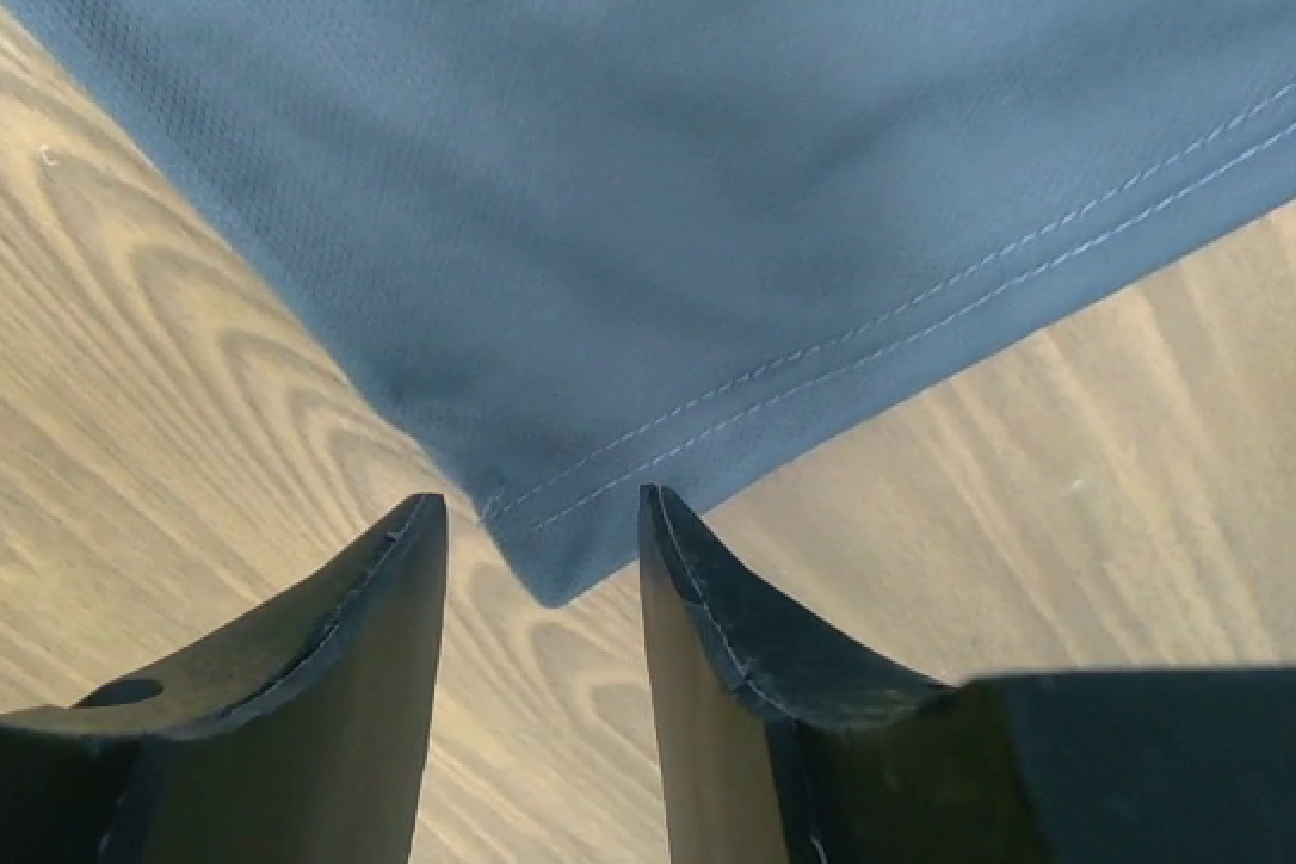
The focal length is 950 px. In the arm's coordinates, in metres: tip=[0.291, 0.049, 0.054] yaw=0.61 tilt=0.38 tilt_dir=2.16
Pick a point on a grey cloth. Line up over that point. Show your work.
Grey cloth: at (650, 139)
Going straight down, the gripper lands at: (543, 411)
Gap right in the image ~ 0.019 m
Gap up in the image ~ 0.051 m
Image right, in the arm's axes = (cos(yaw), sin(yaw)) = (cos(0.61), sin(0.61)) = (0.820, 0.573)
Image up, in the arm's axes = (-sin(yaw), cos(yaw)) = (-0.573, 0.820)
Move = gap right * image right + gap up * image up = 0.019 * (0.820, 0.573) + 0.051 * (-0.573, 0.820) = (-0.014, 0.053) m
Target = tip + move = (0.291, 0.049) + (-0.014, 0.053) = (0.277, 0.102) m
Length of the move = sqrt((-0.014)**2 + 0.053**2) = 0.055 m
Lined up before moving (within 0.02 m)? 0.055 >= 0.02, so no
